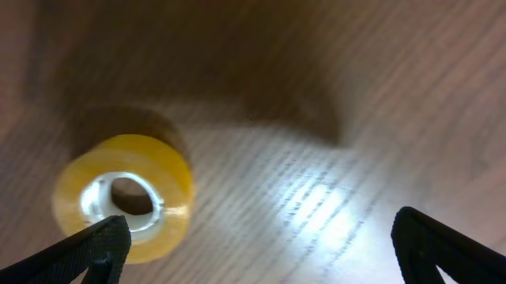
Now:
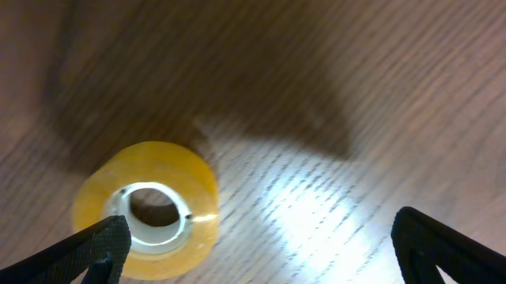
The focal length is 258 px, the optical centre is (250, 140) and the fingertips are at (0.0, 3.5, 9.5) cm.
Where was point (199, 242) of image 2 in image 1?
[173, 229]
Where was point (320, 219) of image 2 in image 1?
[295, 206]
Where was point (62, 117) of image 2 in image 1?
[44, 112]
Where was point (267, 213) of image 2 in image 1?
[242, 200]
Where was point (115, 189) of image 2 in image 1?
[93, 178]
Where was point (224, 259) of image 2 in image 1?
[204, 246]
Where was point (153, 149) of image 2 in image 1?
[131, 142]
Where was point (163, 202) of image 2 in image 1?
[140, 192]
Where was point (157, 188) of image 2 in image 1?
[133, 178]
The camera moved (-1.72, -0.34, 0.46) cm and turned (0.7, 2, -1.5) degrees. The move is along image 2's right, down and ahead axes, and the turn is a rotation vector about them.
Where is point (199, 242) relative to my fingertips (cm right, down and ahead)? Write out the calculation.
In image 1: (173, 229)
Lens distortion: small
Corrected for the turn = (173, 229) rotated by (-0.7, -2, 1.5) degrees = (160, 231)
Parallax in x = 160 - 199 = -39 px
Pixels from centre = 160 - 250 = -90 px
Depth = (focal length × move right - pixels from centre × move ahead) / parallax = (258 × (-1.72) - (-90) × 0.46) / (-39) = (-443.76 - (-41.4)) / (-39) = -402.36 / (-39) = 10.3 cm
Right of the camera = (x - centre x) × depth / focal length = (199 - 250) × 10.3 / 258 = -2.0 cm
Down from the camera = (y - centre y) × depth / focal length = (242 - 140) × 10.3 / 258 = 4.1 cm
Offset = (right, down, depth) - fingertips = (-2.0, 4.1, 10.3) - (0.0, 3.5, 9.5) = (-2.0, 0.6, 0.8) cm
Is that point where the fingertips would close? maybe
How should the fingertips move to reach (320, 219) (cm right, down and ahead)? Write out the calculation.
In image 1: (295, 206)
Lens distortion: small
Corrected for the turn = (295, 206) rotated by (-0.7, -2, 1.5) degrees = (284, 210)
Parallax in x = 284 - 320 = -36 px
Pixels from centre = 284 - 250 = 34 px
Depth = (focal length × move right - pixels from centre × move ahead) / parallax = (258 × (-1.72) - 34 × 0.46) / (-36) = (-443.76 - 15.64) / (-36) = -459.4 / (-36) = 12.8 cm
Right of the camera = (x - centre x) × depth / focal length = (320 - 250) × 12.8 / 258 = 3.5 cm
Down from the camera = (y - centre y) × depth / focal length = (219 - 140) × 12.8 / 258 = 3.9 cm
Offset = (right, down, depth) - fingertips = (3.5, 3.9, 12.8) - (0.0, 3.5, 9.5) = (3.5, 0.4, 3.3) cm
Is that point where the fingertips would close? no
